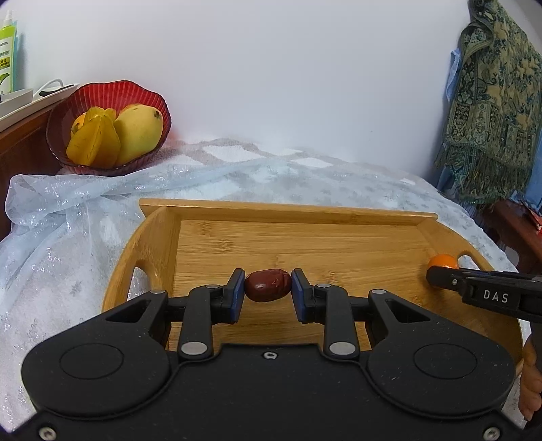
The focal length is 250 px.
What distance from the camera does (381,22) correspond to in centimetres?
41.1

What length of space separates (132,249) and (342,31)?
556 millimetres

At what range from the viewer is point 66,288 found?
154 millimetres

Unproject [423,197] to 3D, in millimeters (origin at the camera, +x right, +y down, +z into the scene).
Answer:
(313, -31, 445)

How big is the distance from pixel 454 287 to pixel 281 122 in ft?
1.548

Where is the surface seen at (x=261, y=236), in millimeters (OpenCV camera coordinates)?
(-8, 22, 241)

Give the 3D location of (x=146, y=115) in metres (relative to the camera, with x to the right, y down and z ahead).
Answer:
(-0.174, -0.137, 0.307)

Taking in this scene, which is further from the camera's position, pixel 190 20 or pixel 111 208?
pixel 190 20

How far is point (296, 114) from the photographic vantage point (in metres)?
0.531

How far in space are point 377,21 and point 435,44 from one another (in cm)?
19.3

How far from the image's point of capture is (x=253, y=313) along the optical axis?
6.76 inches

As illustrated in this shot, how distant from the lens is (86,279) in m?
0.165

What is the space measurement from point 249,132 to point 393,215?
14.43 inches

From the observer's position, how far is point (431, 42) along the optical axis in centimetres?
43.9

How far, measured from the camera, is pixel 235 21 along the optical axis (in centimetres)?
39.1

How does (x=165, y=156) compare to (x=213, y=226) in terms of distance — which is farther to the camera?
(x=165, y=156)

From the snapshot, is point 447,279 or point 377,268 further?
point 377,268

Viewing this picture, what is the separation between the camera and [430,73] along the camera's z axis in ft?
1.619

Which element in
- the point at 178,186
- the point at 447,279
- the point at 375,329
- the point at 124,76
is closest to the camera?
the point at 375,329

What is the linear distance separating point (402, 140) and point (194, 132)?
536 mm

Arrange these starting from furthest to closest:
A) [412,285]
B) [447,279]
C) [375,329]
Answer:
1. [412,285]
2. [447,279]
3. [375,329]

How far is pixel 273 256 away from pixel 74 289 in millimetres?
179

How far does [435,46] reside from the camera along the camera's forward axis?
44.6 centimetres
